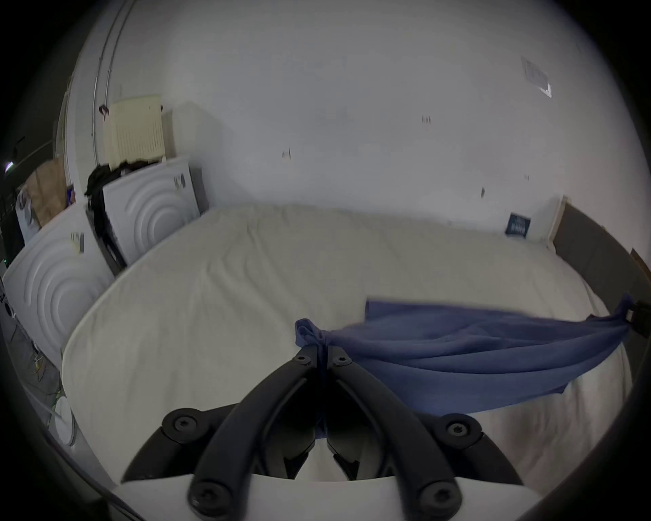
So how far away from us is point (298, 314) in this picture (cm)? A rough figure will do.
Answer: 36
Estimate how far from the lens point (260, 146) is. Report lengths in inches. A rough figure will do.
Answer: 33
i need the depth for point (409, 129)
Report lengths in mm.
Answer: 653
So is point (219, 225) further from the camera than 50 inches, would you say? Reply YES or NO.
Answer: NO
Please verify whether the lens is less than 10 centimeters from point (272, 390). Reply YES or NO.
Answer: YES
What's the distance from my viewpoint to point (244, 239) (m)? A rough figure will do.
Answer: 0.60
